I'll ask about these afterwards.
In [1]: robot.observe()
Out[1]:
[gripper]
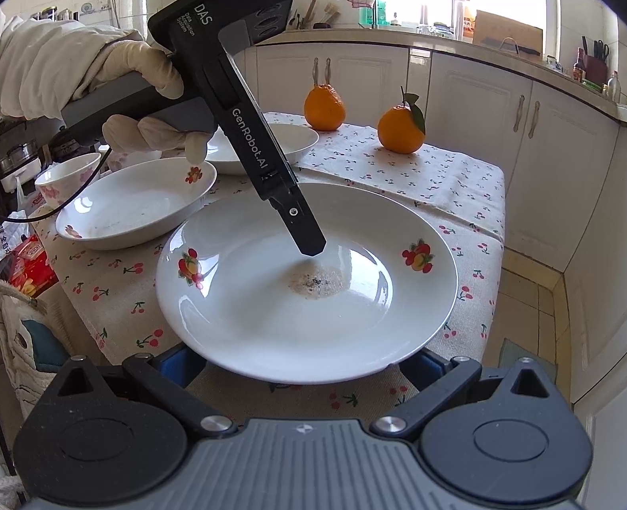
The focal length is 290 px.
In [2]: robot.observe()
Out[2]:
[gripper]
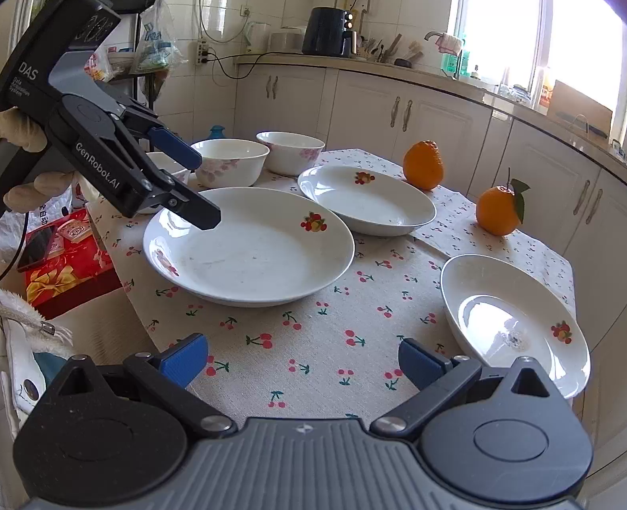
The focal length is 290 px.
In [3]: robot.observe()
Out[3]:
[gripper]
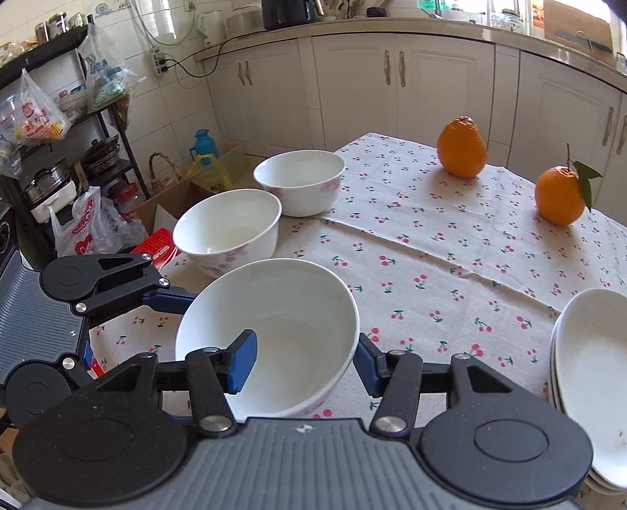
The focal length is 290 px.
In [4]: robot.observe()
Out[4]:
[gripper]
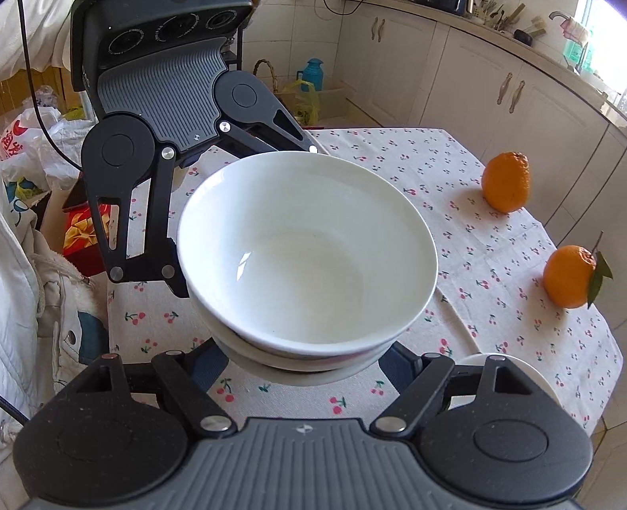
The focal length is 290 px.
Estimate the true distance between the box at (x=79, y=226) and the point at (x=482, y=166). 75.7 centimetres
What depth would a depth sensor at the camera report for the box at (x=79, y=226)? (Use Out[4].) 43.1 centimetres
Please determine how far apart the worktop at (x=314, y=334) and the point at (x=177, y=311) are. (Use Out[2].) 10.2 centimetres
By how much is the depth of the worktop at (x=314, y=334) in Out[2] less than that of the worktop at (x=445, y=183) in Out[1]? 16.1 centimetres
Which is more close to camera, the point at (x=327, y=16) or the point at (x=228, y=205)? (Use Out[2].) The point at (x=228, y=205)
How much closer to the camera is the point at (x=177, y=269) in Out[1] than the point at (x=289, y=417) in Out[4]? 3.2 centimetres
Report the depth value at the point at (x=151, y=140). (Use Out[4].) 13.1 centimetres
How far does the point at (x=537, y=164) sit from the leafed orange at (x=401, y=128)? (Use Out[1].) 78.9 centimetres
